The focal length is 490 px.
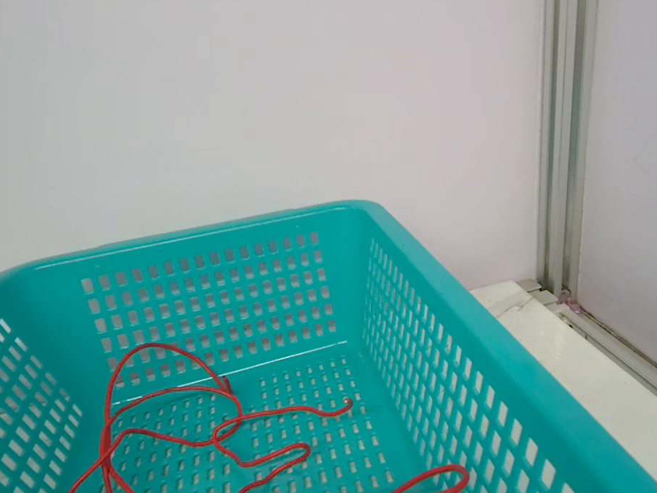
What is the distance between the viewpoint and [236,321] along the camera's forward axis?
0.382 metres

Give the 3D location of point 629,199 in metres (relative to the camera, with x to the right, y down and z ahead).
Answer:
(0.253, -0.038, 0.377)

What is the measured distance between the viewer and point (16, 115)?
373 millimetres

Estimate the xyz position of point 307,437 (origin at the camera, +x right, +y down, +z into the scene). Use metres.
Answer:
(-0.012, 0.115, 0.306)

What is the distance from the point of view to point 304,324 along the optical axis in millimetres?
390

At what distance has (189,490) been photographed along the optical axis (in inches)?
11.13

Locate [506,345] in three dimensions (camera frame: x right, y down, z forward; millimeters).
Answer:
(73, 38, 187)

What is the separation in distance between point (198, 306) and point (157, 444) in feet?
0.314

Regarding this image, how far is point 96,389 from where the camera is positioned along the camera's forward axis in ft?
1.211

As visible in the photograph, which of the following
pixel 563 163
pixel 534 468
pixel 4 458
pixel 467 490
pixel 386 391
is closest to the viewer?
pixel 534 468

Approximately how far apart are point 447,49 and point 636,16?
0.469 ft

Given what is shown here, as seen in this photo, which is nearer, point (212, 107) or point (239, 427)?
point (239, 427)

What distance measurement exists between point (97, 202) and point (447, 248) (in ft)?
0.954

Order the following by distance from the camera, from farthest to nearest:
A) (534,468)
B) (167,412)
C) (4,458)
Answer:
(167,412) > (4,458) > (534,468)

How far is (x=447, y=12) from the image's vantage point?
39.8 cm

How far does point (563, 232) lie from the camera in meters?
0.455

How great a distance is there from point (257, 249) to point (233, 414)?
0.114 m

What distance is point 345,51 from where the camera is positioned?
39.5cm

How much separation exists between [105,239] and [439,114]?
28.2 cm

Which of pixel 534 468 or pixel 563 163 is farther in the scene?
pixel 563 163

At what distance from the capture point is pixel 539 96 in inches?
17.01

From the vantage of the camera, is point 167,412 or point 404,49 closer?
point 167,412

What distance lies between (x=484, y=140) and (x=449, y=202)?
6.0 centimetres
